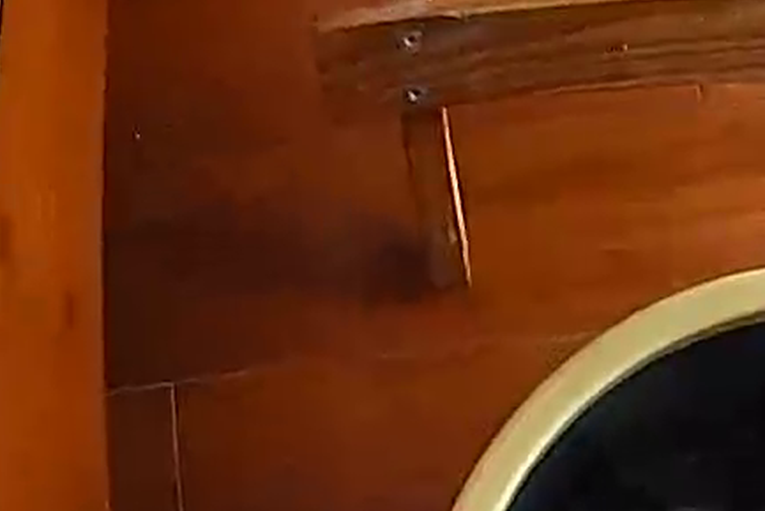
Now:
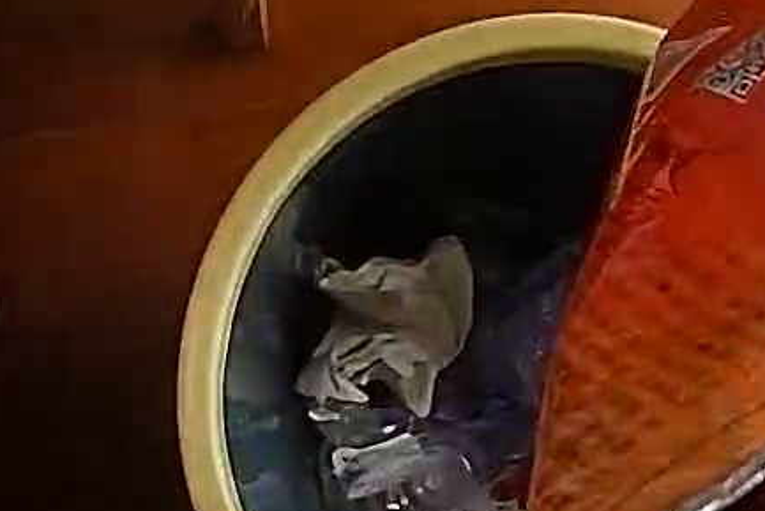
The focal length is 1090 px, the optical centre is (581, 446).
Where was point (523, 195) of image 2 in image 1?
[750, 433]
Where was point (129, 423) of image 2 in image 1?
out of view
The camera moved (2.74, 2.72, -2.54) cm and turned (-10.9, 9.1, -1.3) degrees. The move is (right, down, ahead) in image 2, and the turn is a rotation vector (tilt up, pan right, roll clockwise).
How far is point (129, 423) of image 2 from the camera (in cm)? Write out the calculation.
In image 1: out of view, so can't triangulate
Depth by eye ≈ 53.4 cm
